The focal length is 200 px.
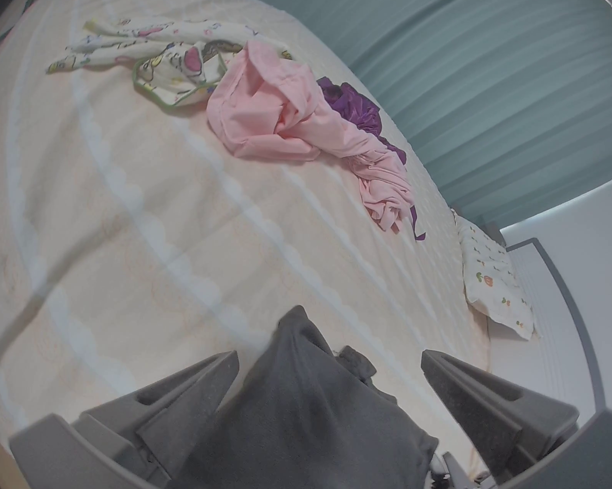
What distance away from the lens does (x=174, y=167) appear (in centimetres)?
14.4

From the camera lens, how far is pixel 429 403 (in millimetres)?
224

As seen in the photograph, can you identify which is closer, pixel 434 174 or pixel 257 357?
pixel 257 357

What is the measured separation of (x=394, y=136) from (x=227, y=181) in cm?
82.9

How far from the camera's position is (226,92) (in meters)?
0.173

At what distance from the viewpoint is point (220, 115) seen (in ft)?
0.541

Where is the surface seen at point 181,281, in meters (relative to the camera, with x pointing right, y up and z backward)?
(-0.083, -0.023, -0.121)

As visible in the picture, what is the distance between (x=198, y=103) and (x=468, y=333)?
0.803 m

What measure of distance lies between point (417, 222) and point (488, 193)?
49.01 inches

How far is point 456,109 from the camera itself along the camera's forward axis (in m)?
0.933

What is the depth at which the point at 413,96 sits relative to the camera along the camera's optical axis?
1.038 m

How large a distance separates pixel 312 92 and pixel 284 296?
21.0 cm

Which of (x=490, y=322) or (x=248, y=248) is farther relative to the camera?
(x=490, y=322)

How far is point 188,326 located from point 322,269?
0.130 meters

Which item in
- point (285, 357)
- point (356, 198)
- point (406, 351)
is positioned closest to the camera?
point (285, 357)

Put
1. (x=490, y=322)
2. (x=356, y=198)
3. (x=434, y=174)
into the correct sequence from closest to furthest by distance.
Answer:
(x=356, y=198)
(x=490, y=322)
(x=434, y=174)

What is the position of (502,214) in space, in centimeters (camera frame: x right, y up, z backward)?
(147.8, 26.2, -107.7)

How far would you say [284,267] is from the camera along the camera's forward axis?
6.85 inches

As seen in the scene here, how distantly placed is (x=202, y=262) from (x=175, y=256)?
19mm

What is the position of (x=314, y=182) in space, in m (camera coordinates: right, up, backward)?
(0.010, 0.078, -0.248)

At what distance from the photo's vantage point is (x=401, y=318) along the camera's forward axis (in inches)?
10.07

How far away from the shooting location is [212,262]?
0.139m

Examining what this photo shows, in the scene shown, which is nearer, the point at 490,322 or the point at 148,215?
the point at 148,215
